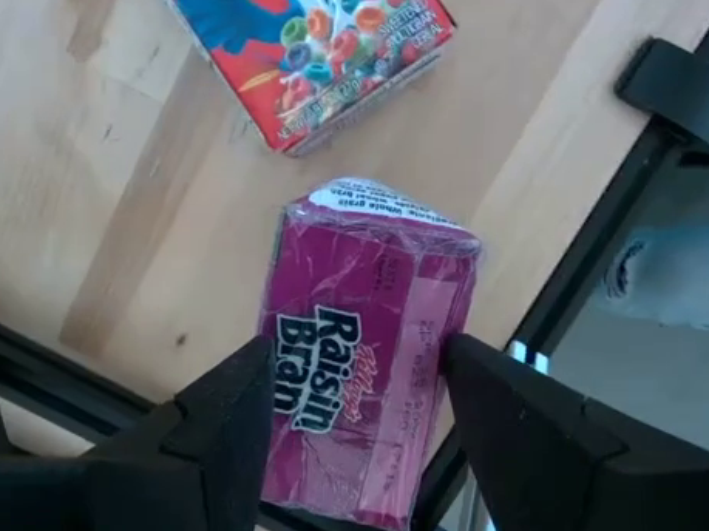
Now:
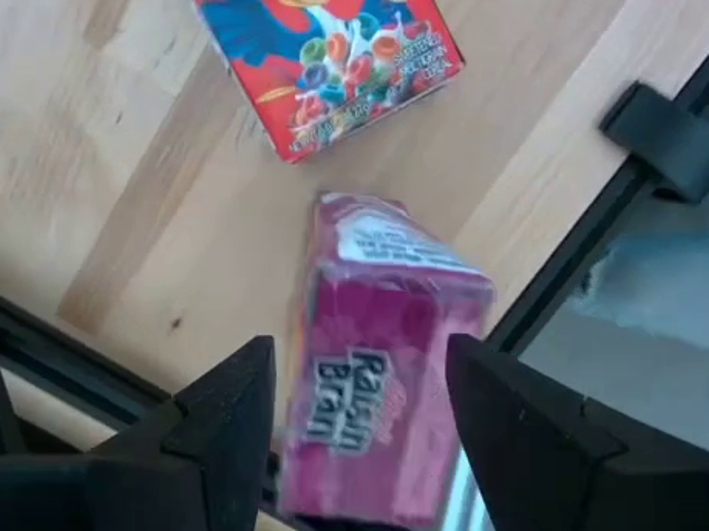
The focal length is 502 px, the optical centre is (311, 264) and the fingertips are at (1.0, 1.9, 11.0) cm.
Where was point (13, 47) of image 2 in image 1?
[0, 68]
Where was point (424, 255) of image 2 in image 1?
[405, 208]
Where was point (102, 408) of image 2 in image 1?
[106, 433]
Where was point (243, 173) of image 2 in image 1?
[237, 178]
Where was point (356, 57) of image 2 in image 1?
[339, 33]
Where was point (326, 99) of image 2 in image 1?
[312, 80]
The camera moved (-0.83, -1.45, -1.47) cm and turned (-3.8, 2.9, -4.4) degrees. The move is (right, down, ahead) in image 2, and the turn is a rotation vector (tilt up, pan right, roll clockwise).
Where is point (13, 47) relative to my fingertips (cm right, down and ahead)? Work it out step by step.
Match in image 1: (0, 68)
Lens distortion: small
Without the rotation = (0, 68) rotated by (3.8, -2.9, 4.4) degrees = (-28, -5)
Shift in y = -5 - 47 = -52 px
Pixels from centre = -5 - 264 = -269 px
Depth = (focal length * move down - pixels from centre * move ahead) / shift = (502 * (-1.45) - (-269) * (-1.47)) / (-52) = (-727.9 - 395.43) / (-52) = -1123.33 / (-52) = 21.6 cm
Right of the camera ≈ -13.0 cm
Down from the camera ≈ -9.5 cm
Offset = (right, down, depth) - fingertips = (-13.0, -9.5, 21.6) - (1.0, 1.9, 11.0) = (-14.0, -11.4, 10.6) cm
Would the fingertips close on that exact spot? no
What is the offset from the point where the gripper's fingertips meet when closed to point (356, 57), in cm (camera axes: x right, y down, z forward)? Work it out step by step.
Match in image 1: (339, 33)
Lens distortion: small
Without the rotation = (339, 33) rotated by (3.8, -2.9, 4.4) degrees = (334, -6)
Shift in y = -6 - 57 = -63 px
Pixels from centre = -6 - 264 = -270 px
Depth = (focal length * move down - pixels from centre * move ahead) / shift = (502 * (-1.45) - (-270) * (-1.47)) / (-63) = (-727.9 - 396.9) / (-63) = -1124.8 / (-63) = 17.9 cm
Right of the camera = (x - centre x) * depth / focal length = (356 - 311) * 17.9 / 502 = 1.6 cm
Down from the camera = (y - centre y) * depth / focal length = (57 - 264) * 17.9 / 502 = -7.4 cm
Offset = (right, down, depth) - fingertips = (1.6, -7.4, 17.9) - (1.0, 1.9, 11.0) = (0.6, -9.3, 6.9) cm
Would the fingertips close on that exact spot? no
